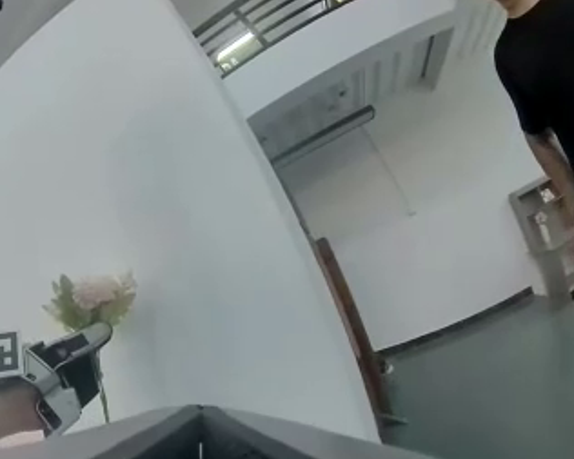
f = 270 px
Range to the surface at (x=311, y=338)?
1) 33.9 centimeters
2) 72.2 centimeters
1) 33.9 centimeters
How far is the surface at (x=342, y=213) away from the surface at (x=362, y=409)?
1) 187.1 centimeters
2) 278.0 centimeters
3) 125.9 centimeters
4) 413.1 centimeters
2) 278.0 centimeters
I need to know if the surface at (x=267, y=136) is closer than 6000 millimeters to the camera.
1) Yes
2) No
1) Yes
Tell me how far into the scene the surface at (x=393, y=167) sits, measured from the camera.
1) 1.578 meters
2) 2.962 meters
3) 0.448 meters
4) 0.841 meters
2) 2.962 meters
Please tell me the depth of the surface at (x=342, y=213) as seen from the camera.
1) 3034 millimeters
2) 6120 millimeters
1) 3034 millimeters
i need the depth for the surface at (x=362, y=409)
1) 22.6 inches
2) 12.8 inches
2) 12.8 inches
